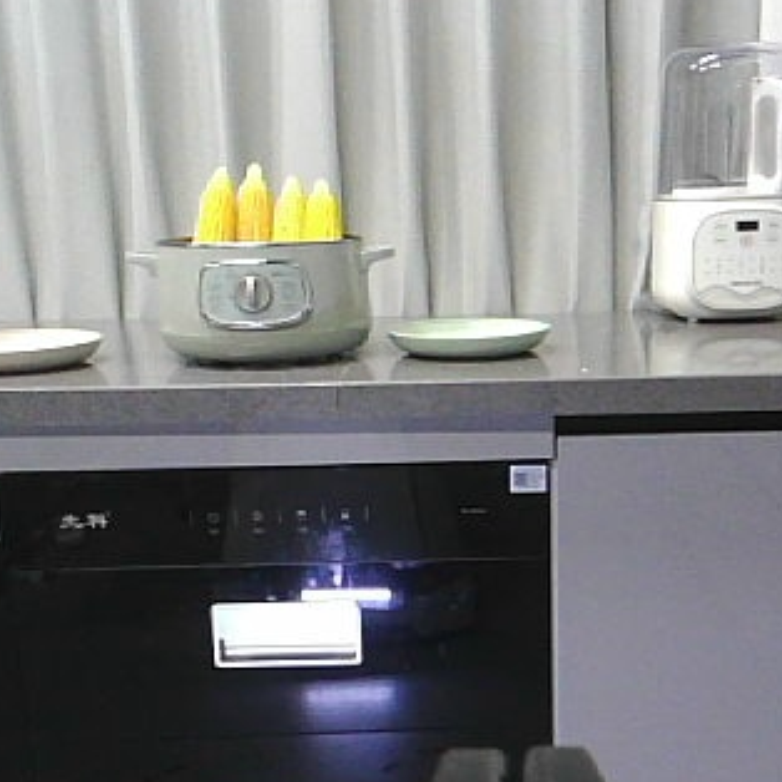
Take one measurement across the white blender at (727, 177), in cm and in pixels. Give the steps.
Physical span ≈ 35.8 cm
Edges: (727, 48), (727, 317)
Apparent span = 317 - 48 = 269 px
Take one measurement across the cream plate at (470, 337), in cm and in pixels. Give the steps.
Physical span ≈ 18.3 cm
Edges: (389, 337), (544, 337)
Apparent span = 544 - 389 = 155 px
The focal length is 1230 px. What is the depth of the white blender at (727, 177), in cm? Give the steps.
Distance = focal length × physical span / apparent span = 1230 × 35.8 / 269 = 163.7 cm
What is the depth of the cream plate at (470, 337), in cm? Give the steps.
Distance = focal length × physical span / apparent span = 1230 × 18.3 / 155 = 145.2 cm
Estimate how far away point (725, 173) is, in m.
1.726
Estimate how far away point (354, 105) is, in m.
1.769
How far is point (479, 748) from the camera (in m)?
1.416
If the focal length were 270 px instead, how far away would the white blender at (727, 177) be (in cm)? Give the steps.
Distance = focal length × physical span / apparent span = 270 × 35.8 / 269 = 35.9 cm
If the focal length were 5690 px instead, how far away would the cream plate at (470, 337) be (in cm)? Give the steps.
Distance = focal length × physical span / apparent span = 5690 × 18.3 / 155 = 671.8 cm
